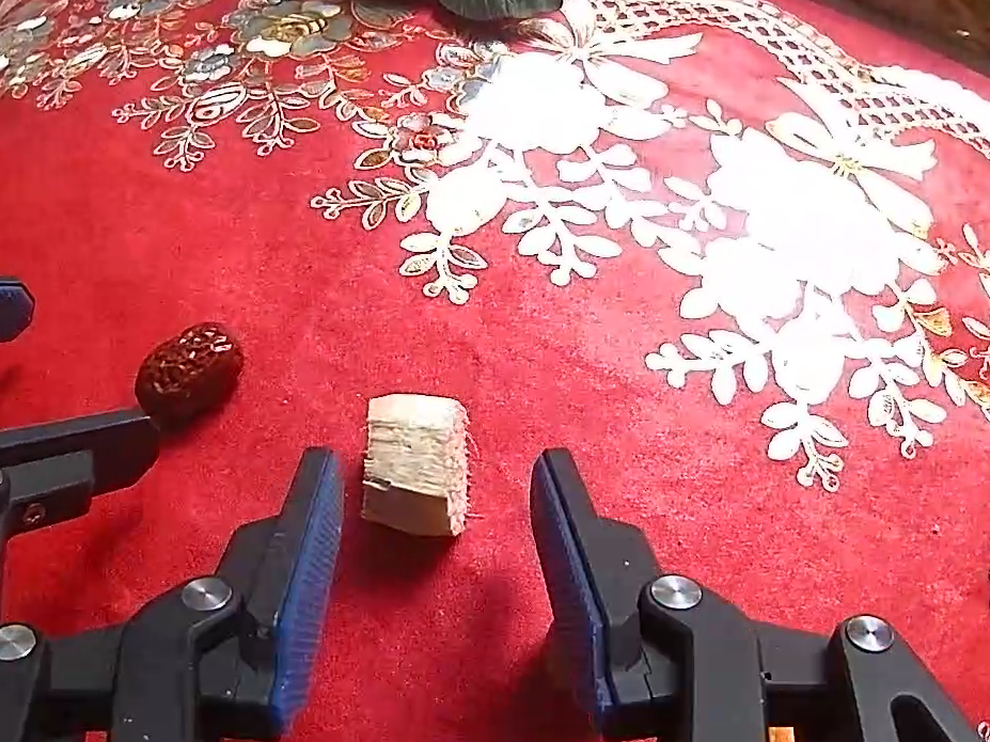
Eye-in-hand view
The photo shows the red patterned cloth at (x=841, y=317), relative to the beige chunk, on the right.
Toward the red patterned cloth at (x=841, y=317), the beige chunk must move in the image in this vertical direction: up.
